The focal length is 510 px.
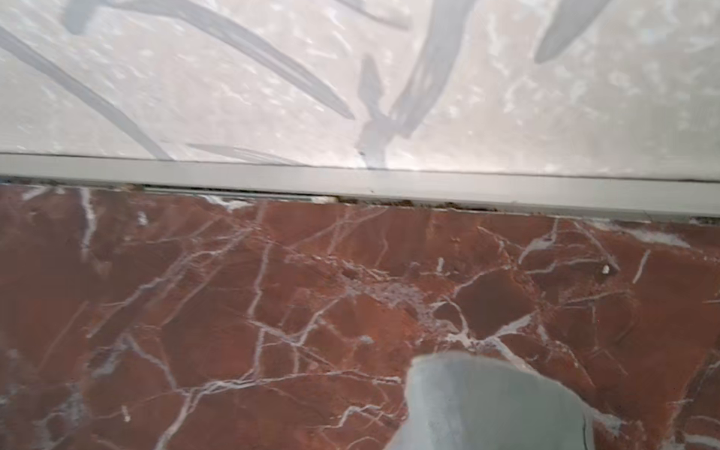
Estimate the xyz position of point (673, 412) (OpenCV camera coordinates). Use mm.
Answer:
(166, 93, 238)

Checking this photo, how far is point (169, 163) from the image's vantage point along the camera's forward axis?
0.475 metres

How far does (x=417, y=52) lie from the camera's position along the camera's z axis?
27.1cm

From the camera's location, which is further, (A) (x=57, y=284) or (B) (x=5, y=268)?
(B) (x=5, y=268)

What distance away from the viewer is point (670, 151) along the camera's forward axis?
27.7cm

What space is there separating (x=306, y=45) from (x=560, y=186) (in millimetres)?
172

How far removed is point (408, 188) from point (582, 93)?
5.51 inches

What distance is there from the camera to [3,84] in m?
0.443

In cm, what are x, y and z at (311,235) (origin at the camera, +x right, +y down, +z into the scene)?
(-3.0, 0.8, 37.5)

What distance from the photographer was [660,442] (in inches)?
9.30

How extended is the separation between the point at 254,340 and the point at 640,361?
0.248 m

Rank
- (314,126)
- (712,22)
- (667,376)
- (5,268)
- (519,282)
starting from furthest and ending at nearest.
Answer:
(5,268)
(314,126)
(519,282)
(667,376)
(712,22)

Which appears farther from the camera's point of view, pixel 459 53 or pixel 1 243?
pixel 1 243

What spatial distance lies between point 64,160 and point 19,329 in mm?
145

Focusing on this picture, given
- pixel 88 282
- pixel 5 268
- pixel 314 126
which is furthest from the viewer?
pixel 5 268

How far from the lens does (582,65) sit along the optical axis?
9.53 inches

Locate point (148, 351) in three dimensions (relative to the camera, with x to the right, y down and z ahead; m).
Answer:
(-0.146, 0.086, 0.398)

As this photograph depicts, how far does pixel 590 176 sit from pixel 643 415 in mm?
147

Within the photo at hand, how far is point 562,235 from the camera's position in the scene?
29.7cm

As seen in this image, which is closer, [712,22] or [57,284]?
[712,22]

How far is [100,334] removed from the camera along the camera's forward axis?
0.423 m

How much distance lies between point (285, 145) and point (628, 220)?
254mm

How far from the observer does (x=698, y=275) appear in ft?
0.838
